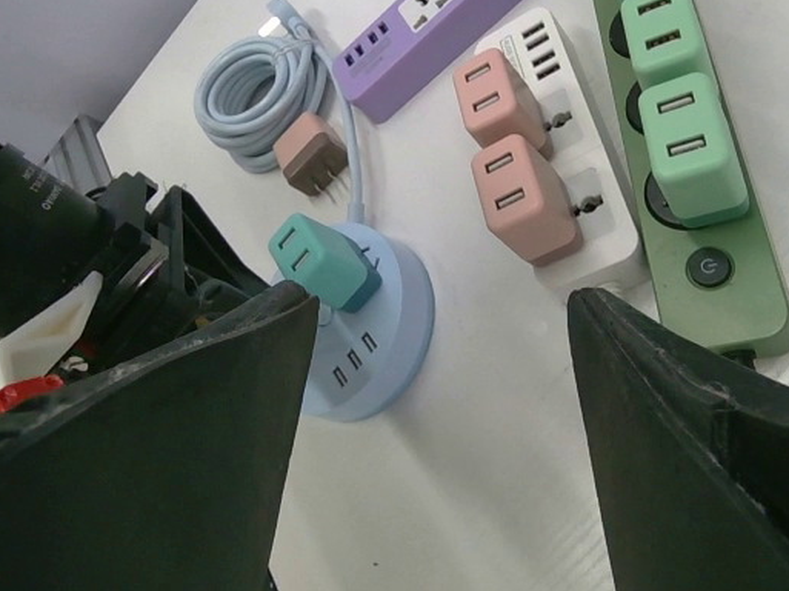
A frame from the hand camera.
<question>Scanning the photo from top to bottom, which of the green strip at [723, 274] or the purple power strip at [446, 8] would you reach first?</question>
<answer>the purple power strip</answer>
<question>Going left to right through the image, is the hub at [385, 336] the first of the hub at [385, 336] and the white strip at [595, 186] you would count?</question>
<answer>yes</answer>
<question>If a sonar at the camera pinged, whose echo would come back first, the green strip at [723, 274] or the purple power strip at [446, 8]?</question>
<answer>the green strip</answer>
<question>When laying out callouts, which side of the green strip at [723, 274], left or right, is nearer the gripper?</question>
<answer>left</answer>
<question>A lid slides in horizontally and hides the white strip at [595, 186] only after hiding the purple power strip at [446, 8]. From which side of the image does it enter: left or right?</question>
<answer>left</answer>
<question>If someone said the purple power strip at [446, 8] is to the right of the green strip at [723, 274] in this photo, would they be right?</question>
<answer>no</answer>
